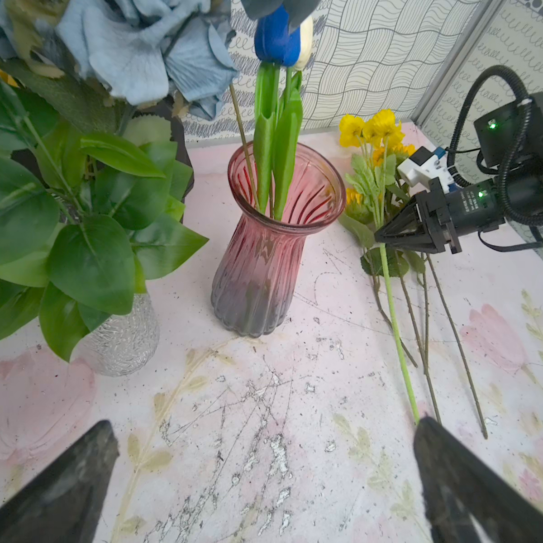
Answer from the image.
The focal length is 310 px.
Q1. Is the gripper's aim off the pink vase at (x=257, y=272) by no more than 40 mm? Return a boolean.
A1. false

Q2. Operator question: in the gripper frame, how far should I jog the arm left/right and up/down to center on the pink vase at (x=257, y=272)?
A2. left: 8 mm, then down: 55 mm

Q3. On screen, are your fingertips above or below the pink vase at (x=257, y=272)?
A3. below

